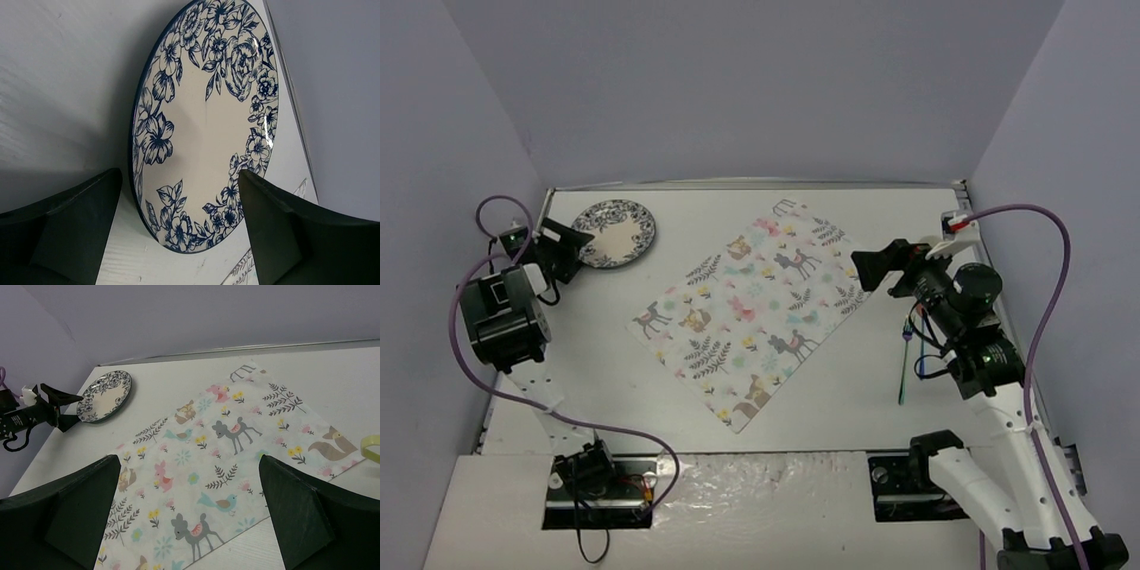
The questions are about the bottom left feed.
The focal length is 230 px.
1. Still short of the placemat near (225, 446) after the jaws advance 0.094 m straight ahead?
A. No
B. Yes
B
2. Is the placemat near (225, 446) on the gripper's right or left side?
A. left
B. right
B
